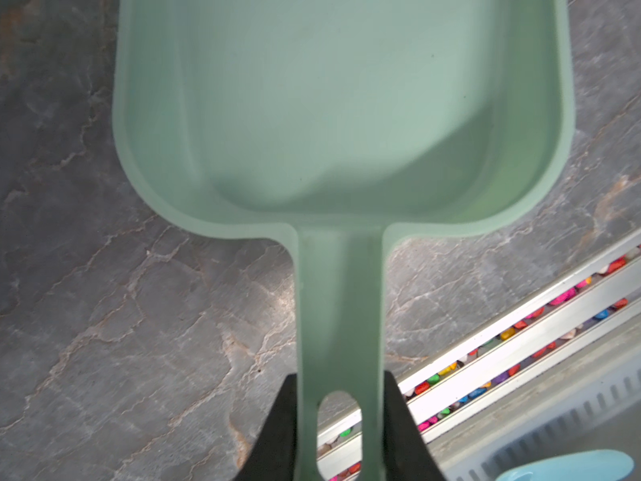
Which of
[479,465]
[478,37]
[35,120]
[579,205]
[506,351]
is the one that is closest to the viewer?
[478,37]

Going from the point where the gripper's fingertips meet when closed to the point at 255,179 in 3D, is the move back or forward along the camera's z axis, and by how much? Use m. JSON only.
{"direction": "forward", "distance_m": 0.020}

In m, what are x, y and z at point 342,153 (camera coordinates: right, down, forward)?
(0.009, -0.034, 0.113)

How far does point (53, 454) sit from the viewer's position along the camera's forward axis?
0.591 feet

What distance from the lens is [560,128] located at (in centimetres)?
7.9

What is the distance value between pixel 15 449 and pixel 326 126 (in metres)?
0.259

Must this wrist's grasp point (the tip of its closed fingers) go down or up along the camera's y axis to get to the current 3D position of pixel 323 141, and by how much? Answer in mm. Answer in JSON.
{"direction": "up", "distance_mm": 88}

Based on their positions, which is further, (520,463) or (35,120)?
(520,463)

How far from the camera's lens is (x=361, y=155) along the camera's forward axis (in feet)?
0.368

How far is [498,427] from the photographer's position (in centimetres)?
19.7

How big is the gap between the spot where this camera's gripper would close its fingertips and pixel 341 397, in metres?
0.087

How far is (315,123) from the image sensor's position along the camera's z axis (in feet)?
0.370

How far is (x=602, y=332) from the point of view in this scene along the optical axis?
18.3 cm

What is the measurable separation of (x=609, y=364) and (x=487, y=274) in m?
0.129

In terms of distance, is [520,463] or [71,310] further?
[520,463]

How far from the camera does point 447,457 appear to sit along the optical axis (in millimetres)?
202

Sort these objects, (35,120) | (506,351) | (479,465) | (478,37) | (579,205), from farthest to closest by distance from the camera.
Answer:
(479,465) > (506,351) > (579,205) > (35,120) > (478,37)

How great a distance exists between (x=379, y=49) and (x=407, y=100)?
23 mm

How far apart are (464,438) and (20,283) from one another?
292 millimetres

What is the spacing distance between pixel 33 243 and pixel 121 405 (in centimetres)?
9.9

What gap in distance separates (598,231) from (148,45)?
24.4cm

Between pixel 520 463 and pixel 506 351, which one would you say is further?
pixel 520 463

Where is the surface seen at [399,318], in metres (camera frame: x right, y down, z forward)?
(0.049, 0.045, 0.166)

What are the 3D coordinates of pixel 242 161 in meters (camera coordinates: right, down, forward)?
(-0.032, -0.031, 0.114)

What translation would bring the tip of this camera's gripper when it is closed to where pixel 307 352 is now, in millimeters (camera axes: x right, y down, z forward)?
(-7, -21, -20)

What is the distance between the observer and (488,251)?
0.513 feet

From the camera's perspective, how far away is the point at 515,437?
20.1 cm
